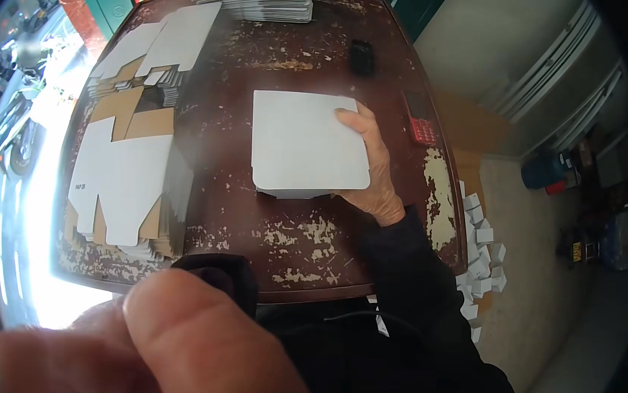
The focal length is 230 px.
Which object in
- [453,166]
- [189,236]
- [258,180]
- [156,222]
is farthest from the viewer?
[453,166]

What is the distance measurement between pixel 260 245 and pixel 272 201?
0.068 m

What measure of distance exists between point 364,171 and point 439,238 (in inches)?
10.87

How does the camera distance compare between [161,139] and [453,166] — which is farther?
[453,166]

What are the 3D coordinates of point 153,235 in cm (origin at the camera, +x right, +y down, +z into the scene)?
(-18.1, 4.2, 21.4)

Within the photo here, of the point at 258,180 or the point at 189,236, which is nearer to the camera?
the point at 258,180

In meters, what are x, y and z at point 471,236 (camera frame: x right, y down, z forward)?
(0.908, 0.218, 1.093)

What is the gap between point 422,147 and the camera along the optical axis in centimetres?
43.3

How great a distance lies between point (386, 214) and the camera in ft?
0.909

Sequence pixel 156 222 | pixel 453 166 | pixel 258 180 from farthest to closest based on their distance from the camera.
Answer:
pixel 453 166
pixel 156 222
pixel 258 180

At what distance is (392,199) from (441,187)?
0.723 ft

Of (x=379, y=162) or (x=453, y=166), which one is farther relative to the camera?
(x=453, y=166)

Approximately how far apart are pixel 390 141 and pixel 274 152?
293 mm

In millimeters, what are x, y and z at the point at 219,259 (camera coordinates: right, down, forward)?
(-77, 51, 173)

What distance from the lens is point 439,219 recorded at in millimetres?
406

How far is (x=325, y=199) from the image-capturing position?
36.6cm

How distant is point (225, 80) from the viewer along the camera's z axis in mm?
387

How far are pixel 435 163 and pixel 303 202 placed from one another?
0.293m

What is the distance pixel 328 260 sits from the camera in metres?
0.347

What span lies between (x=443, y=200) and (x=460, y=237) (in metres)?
0.083

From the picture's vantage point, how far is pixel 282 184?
0.660ft

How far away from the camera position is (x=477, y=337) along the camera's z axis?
105.9 cm

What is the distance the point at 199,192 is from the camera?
330 mm
